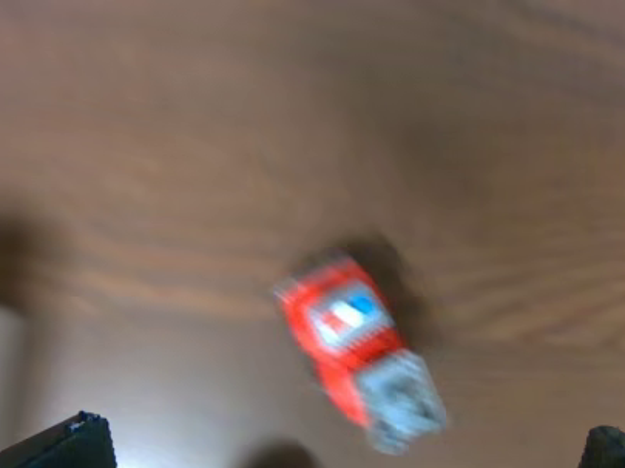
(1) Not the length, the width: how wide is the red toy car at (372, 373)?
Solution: 5.6 cm
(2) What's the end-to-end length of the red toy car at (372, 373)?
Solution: 11.7 cm
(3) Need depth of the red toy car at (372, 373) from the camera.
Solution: 27.4 cm
